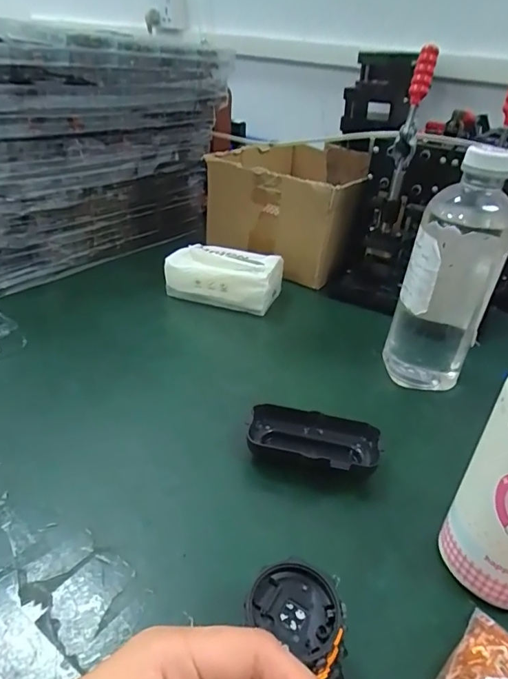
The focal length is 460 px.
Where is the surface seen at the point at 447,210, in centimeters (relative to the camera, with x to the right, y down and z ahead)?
(17.6, -11.7, 41.8)

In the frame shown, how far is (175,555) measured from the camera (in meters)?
0.310

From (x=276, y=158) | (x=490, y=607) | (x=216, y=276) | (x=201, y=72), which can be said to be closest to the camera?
(x=490, y=607)

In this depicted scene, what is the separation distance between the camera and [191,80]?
703 millimetres

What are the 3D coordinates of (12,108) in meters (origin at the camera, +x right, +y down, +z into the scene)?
(-0.270, -0.257, 0.515)

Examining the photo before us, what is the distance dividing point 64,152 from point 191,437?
419 millimetres

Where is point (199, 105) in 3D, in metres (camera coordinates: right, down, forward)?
(-0.085, -0.370, 0.731)

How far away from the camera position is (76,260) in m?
0.659

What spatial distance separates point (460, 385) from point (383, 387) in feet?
0.265

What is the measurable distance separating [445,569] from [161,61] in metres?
0.678

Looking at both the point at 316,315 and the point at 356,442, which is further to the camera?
the point at 316,315

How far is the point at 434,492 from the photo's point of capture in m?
0.371

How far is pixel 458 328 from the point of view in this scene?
19.25 inches

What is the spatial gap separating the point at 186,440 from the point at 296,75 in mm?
990

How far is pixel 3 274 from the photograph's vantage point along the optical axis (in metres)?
0.585

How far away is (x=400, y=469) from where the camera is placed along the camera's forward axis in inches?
15.35

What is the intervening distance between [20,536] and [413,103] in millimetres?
576

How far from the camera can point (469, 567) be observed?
294 mm

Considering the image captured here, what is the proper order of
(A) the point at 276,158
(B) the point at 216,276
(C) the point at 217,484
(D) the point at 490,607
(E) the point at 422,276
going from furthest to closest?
(A) the point at 276,158 → (B) the point at 216,276 → (E) the point at 422,276 → (C) the point at 217,484 → (D) the point at 490,607

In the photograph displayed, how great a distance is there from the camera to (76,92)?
57.4cm

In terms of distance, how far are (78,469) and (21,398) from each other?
112mm

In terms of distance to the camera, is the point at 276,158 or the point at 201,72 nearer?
the point at 201,72

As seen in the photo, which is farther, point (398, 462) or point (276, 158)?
point (276, 158)
